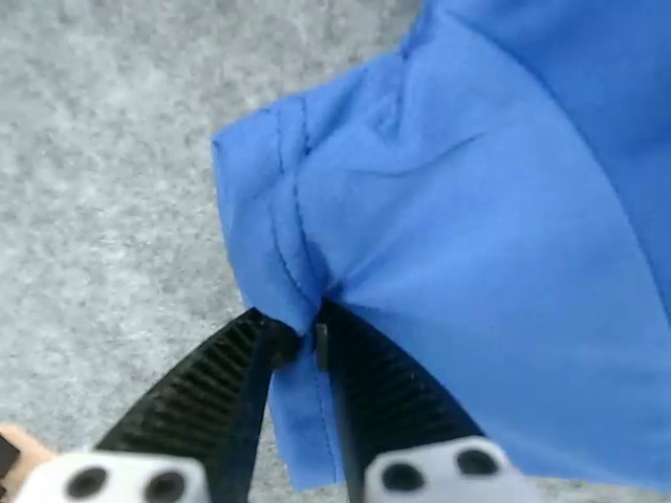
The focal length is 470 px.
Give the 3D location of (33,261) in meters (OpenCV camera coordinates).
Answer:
(-0.070, 0.004, 0.113)

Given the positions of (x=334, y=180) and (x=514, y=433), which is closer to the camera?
(x=334, y=180)

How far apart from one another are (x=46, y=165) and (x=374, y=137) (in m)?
0.068

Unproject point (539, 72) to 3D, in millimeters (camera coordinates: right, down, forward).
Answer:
(36, -29, 82)

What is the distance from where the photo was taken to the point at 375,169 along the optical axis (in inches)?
3.54

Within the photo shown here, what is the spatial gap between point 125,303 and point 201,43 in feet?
0.217

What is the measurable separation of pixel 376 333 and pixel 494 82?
0.056 meters

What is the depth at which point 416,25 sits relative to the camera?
8.1cm

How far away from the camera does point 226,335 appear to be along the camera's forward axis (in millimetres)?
107

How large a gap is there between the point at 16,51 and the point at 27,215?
3.6 centimetres

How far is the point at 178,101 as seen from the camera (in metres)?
0.091

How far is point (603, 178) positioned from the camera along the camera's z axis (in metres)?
0.089

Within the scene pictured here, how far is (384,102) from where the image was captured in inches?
3.37

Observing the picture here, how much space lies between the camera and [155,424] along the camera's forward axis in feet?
0.279

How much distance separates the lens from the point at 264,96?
0.090m

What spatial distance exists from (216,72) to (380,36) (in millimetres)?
30

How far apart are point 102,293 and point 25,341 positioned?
0.030 m

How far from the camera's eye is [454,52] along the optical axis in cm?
8.1

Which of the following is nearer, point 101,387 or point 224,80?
point 224,80

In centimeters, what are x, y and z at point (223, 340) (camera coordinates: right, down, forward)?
(-2.3, 2.1, 10.5)
